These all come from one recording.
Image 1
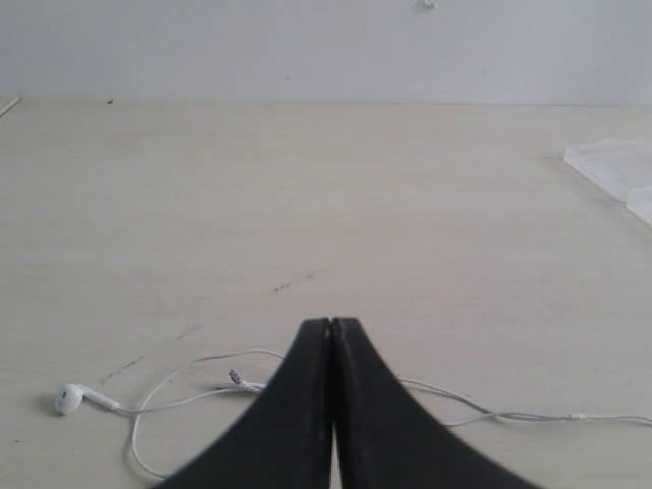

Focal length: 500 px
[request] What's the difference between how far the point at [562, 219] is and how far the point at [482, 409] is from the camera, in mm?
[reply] 160
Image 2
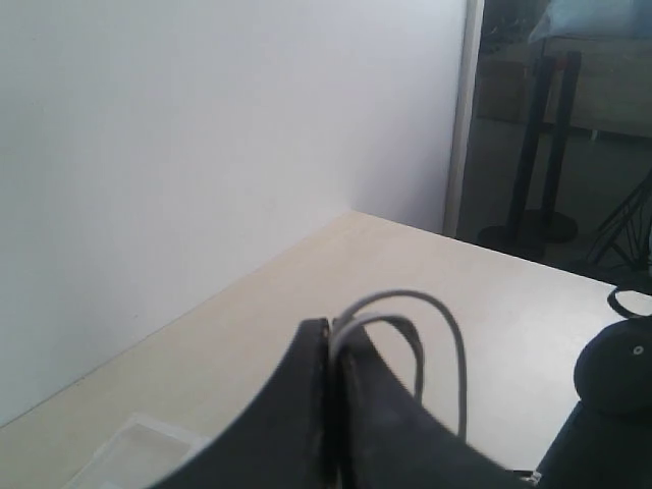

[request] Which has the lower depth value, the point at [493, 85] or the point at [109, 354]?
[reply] point at [109, 354]
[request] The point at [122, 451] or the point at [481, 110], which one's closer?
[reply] point at [122, 451]
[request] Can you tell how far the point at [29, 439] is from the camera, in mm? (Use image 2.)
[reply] 570
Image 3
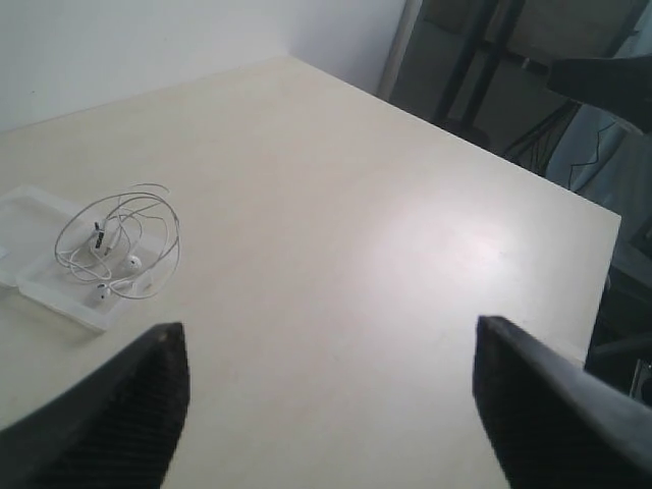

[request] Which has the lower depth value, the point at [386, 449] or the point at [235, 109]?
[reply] point at [386, 449]
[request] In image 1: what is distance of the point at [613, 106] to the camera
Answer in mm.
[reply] 671
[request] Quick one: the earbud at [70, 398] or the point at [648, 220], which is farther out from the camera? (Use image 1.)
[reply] point at [648, 220]
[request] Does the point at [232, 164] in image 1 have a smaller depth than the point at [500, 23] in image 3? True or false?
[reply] true
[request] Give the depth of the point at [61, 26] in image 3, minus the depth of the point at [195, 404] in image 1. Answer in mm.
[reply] 308
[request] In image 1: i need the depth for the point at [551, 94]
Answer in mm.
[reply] 661
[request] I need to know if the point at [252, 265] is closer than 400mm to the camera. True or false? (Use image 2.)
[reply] false
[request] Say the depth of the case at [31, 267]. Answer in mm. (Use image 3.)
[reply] 461
